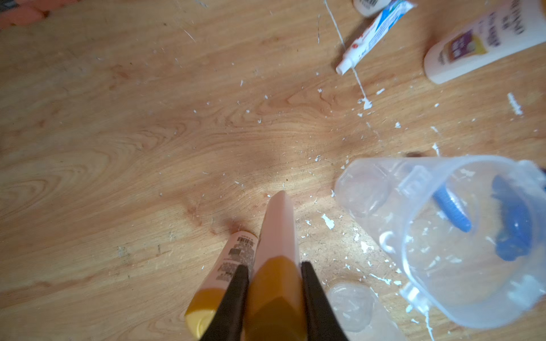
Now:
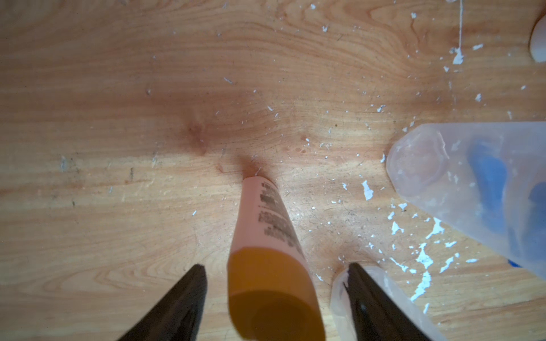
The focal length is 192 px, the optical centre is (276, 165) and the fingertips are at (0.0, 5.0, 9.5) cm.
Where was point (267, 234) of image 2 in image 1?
[218, 279]
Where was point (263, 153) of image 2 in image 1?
[239, 213]
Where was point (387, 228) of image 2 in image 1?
[357, 248]
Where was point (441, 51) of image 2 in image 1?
[351, 105]
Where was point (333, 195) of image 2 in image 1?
[301, 231]
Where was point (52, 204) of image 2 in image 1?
[117, 279]
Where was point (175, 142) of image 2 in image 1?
[181, 221]
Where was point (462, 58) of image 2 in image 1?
[370, 103]
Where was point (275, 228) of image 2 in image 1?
[226, 274]
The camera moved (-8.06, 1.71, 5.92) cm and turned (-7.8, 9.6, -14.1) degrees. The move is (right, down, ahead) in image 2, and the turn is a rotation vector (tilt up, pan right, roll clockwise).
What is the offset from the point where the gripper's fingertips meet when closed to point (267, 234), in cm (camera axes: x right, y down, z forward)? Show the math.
Same point in image 1: (218, 279)
Lens distortion: small
Corrected for the turn = (218, 279) rotated by (7.8, -9.6, 14.1) degrees = (162, 232)
Disparity in x = 162 - 267 = -105 px
Pixels from centre = 162 - 276 = -114 px
Depth = (focal length * move right - pixels from centre * move ahead) / disparity = (192 * (-8.06) - (-114) * 5.92) / (-105) = (-1547.52 - (-674.88)) / (-105) = -872.64 / (-105) = 8.3 cm
Right of the camera = (x - centre x) * depth / focal length = (267 - 276) * 8.3 / 192 = -0.4 cm
Down from the camera = (y - centre y) * depth / focal length = (234 - 165) * 8.3 / 192 = 3.0 cm
From the fingertips = (right, down, depth) - fingertips = (-0.4, 3.0, 8.3) - (0.0, 5.0, 9.5) = (-0.4, -2.0, -1.2) cm
Between the fingers? no
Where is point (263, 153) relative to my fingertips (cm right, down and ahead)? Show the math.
Same point in image 1: (239, 213)
Lens distortion: small
Corrected for the turn = (239, 213) rotated by (7.8, -9.6, 14.1) degrees = (198, 173)
Disparity in x = 198 - 263 = -65 px
Pixels from centre = 198 - 276 = -78 px
Depth = (focal length * move right - pixels from centre * move ahead) / disparity = (192 * (-8.06) - (-78) * 5.92) / (-65) = (-1547.52 - (-461.76)) / (-65) = -1085.76 / (-65) = 16.7 cm
Right of the camera ≈ -1.1 cm
Down from the camera ≈ -0.9 cm
From the fingertips = (right, down, depth) - fingertips = (-1.1, -0.9, 16.7) - (0.0, 5.0, 9.5) = (-1.1, -5.9, 7.2) cm
Between the fingers? no
